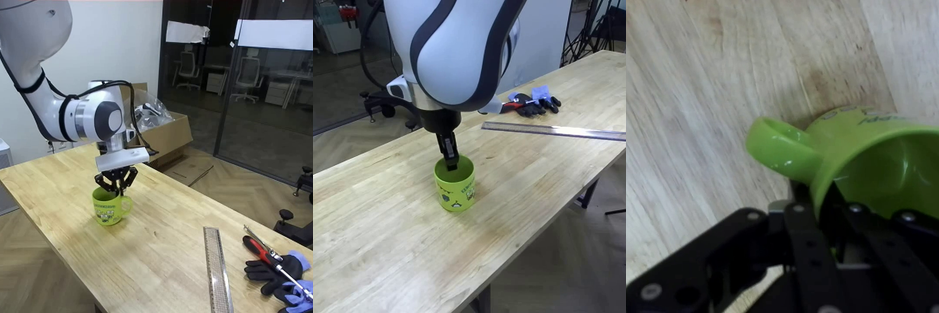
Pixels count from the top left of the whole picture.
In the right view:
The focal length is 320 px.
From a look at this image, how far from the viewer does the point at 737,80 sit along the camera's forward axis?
222 mm

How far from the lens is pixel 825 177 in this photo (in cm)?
14.1

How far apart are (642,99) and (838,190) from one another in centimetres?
16.0

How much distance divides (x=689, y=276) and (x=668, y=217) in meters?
0.177

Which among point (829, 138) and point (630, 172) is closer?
point (829, 138)

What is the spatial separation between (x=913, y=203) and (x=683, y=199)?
165 millimetres

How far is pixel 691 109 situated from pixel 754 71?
0.175 feet

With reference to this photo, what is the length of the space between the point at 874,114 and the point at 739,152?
0.343 feet

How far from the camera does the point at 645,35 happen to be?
213 millimetres

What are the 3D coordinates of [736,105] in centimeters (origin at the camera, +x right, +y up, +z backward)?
(-3.3, 3.7, -22.7)

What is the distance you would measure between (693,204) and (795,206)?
14.1 cm

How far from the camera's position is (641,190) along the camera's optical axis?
0.245m

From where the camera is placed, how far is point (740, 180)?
0.243m

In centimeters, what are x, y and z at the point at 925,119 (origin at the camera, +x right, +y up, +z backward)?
(9.8, 2.5, -23.0)

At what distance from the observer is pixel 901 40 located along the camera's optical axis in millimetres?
216

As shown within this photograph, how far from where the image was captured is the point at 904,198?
0.219 metres

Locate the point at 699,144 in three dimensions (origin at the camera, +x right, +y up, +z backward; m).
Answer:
(-0.062, 0.009, -0.235)

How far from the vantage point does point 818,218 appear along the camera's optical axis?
0.138 meters

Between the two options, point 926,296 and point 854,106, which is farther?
point 854,106

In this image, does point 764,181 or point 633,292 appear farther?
point 764,181

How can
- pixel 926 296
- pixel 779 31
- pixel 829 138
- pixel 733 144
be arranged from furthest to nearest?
pixel 733 144, pixel 779 31, pixel 829 138, pixel 926 296

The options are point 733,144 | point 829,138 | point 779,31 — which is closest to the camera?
point 829,138

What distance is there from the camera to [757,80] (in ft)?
0.729
